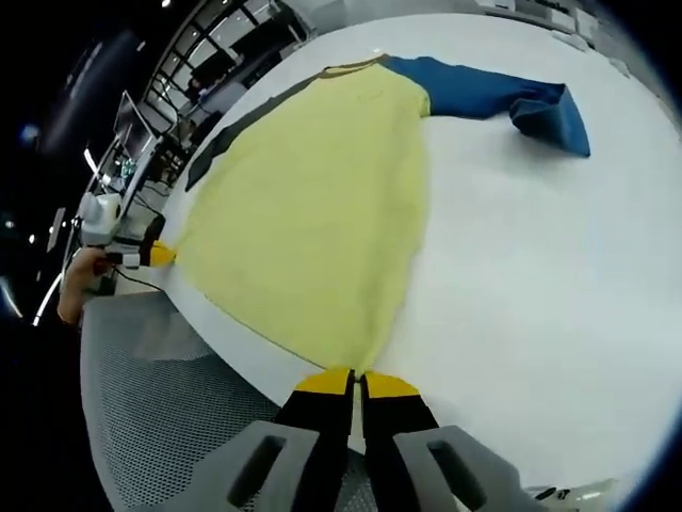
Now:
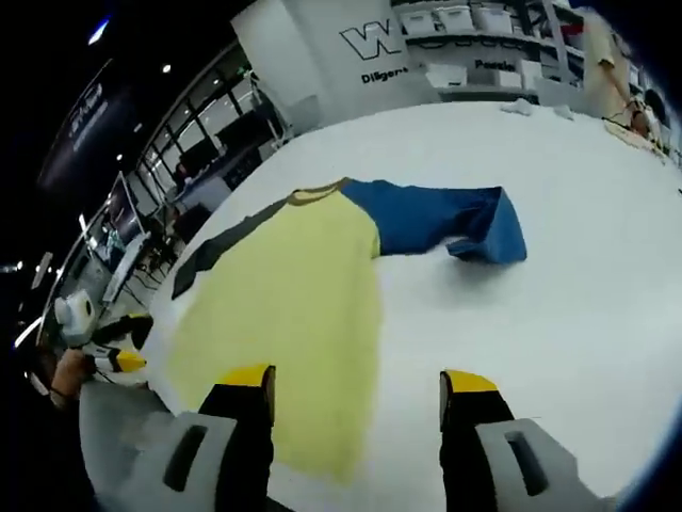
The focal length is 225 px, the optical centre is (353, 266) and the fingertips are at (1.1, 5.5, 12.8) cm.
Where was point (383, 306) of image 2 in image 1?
[432, 161]
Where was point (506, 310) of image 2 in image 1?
[573, 195]
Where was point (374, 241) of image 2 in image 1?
[422, 102]
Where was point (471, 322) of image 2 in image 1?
[536, 199]
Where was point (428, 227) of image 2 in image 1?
[485, 98]
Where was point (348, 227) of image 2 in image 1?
[390, 91]
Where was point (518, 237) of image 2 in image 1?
[583, 131]
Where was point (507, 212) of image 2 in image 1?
[572, 106]
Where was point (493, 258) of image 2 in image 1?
[562, 136]
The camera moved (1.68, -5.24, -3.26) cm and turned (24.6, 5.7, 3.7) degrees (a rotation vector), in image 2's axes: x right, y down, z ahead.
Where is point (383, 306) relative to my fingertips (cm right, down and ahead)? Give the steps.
In image 1: (432, 161)
Lens distortion: too large to triangulate
Depth ≈ 22.1 cm
Right of the camera = (x - centre x) · depth / focal length = (383 - 353) · 22.1 / 225 = 2.9 cm
Down from the camera = (y - centre y) · depth / focal length = (306 - 266) · 22.1 / 225 = 3.9 cm
From the fingertips = (right, down, depth) - fingertips = (2.9, 3.9, 22.1) - (1.1, 5.5, 12.8) = (1.8, -1.6, 9.3) cm
Between the fingers? no
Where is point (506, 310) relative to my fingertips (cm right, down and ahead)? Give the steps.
In image 1: (573, 195)
Lens distortion: too large to triangulate
Depth ≈ 16.8 cm
Right of the camera ≈ 14.0 cm
Down from the camera ≈ 4.1 cm
From the fingertips = (right, down, depth) - fingertips = (14.0, 4.1, 16.8) - (1.1, 5.5, 12.8) = (12.9, -1.4, 4.0) cm
Between the fingers? no
